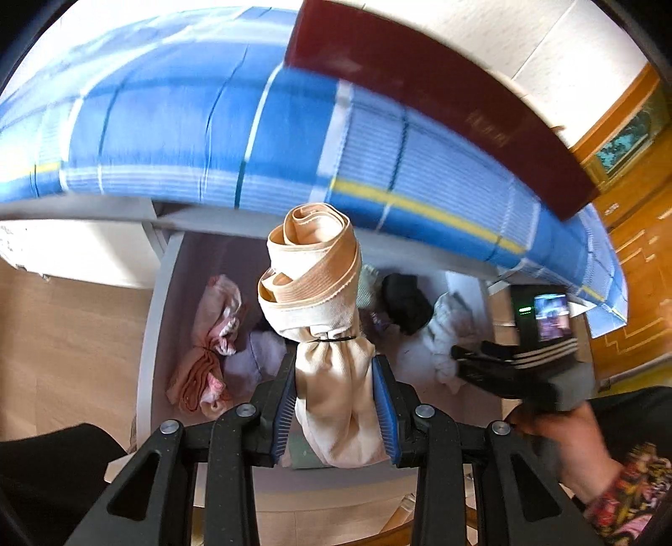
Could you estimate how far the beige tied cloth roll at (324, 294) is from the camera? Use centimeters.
10.3 cm
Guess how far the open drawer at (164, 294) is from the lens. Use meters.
0.221 m
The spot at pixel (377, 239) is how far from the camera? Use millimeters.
295 mm
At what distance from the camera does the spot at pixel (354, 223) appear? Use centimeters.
14.3 cm
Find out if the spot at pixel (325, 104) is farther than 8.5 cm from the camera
Yes
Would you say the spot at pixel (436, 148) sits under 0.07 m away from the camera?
No
